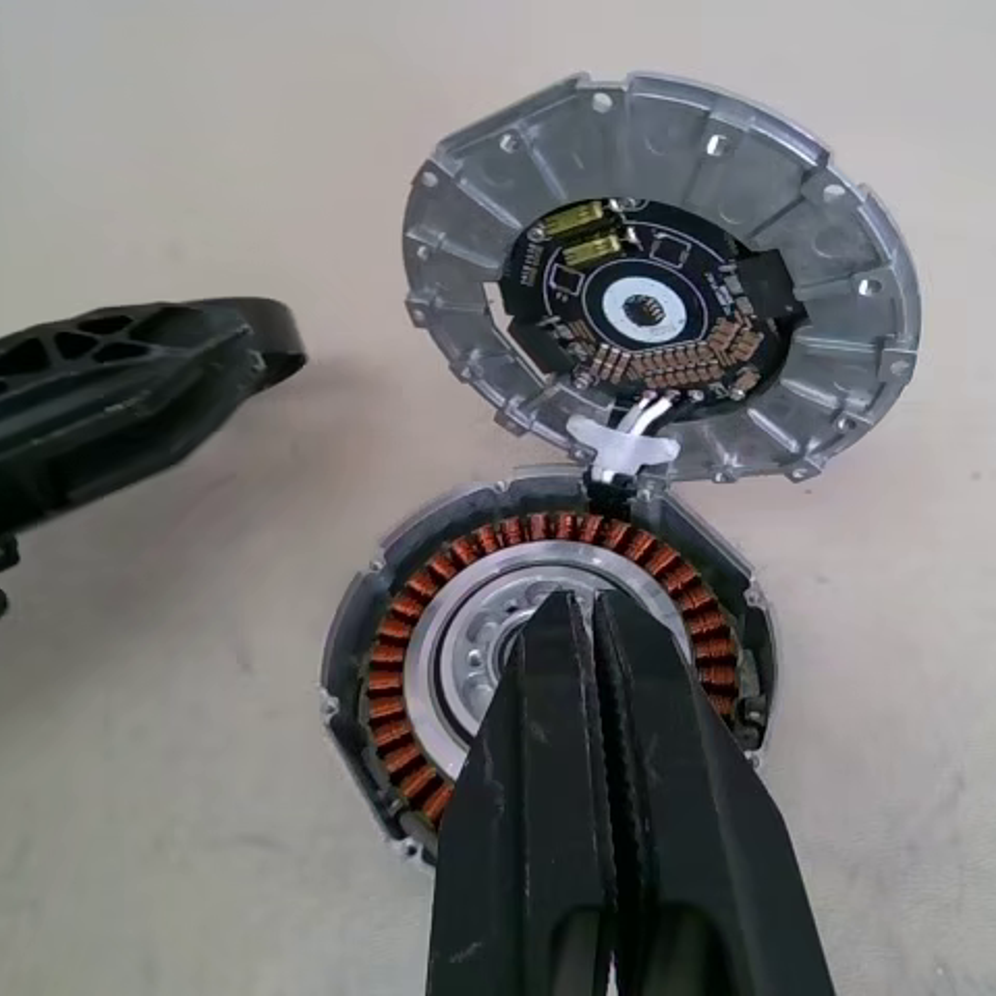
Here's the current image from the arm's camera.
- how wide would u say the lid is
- 87mm
